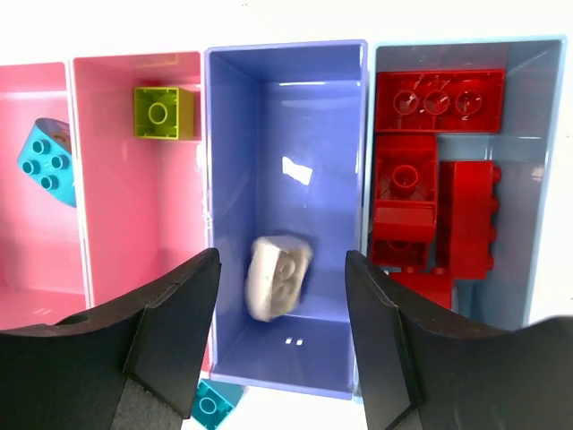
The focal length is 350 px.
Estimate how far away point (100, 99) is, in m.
0.19
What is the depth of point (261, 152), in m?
0.23
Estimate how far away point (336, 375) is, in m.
0.18
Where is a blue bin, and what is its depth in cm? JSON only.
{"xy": [287, 103], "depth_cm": 22.5}
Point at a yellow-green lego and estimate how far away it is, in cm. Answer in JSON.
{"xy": [164, 112], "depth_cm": 22.4}
